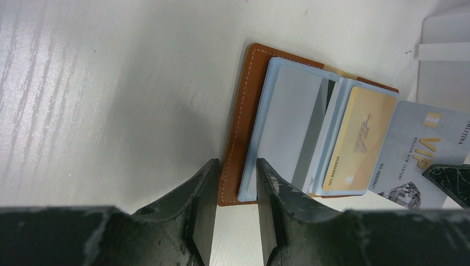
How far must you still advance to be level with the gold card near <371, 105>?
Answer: About 51 mm, forward only.
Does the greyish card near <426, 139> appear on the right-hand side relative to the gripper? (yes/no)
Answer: yes
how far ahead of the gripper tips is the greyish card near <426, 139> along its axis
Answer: 31 mm or so.
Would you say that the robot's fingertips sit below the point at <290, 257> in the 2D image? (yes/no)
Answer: No.
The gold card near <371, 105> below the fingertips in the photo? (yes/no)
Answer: No.
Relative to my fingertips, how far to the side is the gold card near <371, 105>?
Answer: My estimate is 104 mm right.
